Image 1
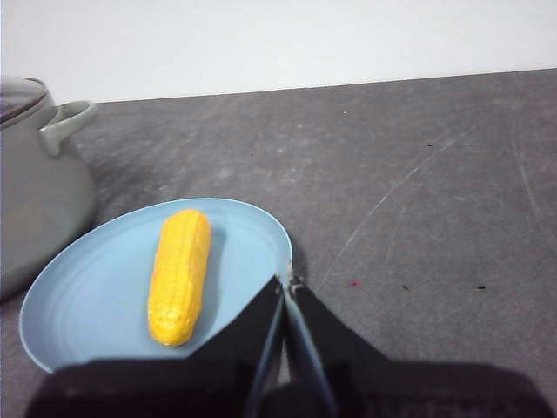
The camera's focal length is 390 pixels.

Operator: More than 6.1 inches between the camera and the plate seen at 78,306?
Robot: Yes
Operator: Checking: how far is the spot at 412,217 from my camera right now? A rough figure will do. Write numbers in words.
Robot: Fourteen inches
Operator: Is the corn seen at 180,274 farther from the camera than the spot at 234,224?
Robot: No
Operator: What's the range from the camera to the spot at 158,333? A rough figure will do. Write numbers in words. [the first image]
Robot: Ten inches
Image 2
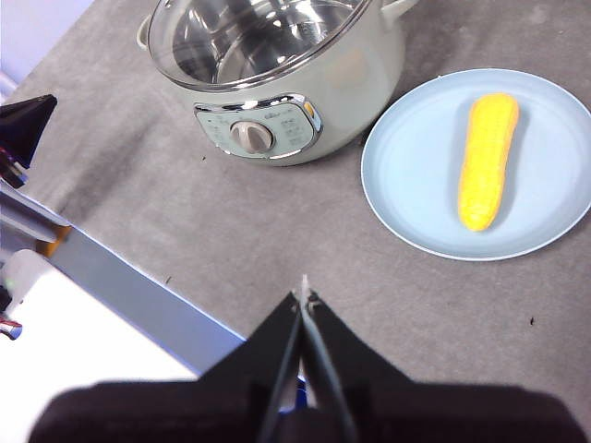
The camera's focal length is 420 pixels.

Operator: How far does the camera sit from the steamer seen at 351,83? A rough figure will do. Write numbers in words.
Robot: Fifteen inches
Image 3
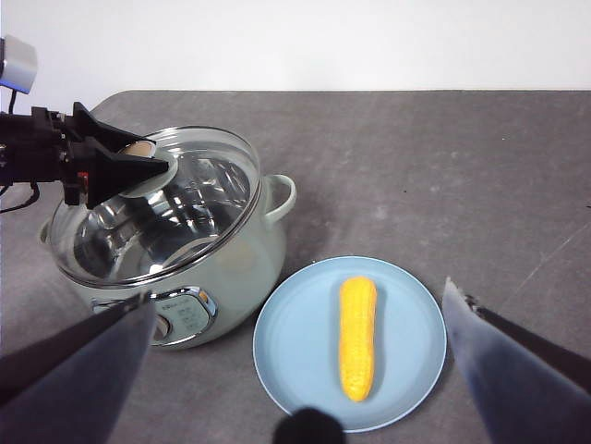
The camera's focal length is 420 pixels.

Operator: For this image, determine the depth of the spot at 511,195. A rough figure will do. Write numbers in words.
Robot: Twenty-two inches
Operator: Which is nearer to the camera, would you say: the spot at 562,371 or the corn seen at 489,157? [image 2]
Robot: The spot at 562,371
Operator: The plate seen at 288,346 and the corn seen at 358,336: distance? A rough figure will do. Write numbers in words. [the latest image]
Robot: Three inches
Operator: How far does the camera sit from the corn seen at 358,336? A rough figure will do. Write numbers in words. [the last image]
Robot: Sixteen inches
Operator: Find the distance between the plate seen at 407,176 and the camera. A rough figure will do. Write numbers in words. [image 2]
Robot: Sixteen inches
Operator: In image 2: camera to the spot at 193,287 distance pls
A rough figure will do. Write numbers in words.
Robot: Seventeen inches
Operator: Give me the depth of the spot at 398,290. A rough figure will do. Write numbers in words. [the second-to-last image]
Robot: Fourteen inches
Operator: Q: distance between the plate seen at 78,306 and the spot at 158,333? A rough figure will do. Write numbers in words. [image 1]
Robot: Four inches
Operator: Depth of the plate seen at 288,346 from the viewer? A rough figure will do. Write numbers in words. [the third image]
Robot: Eighteen inches
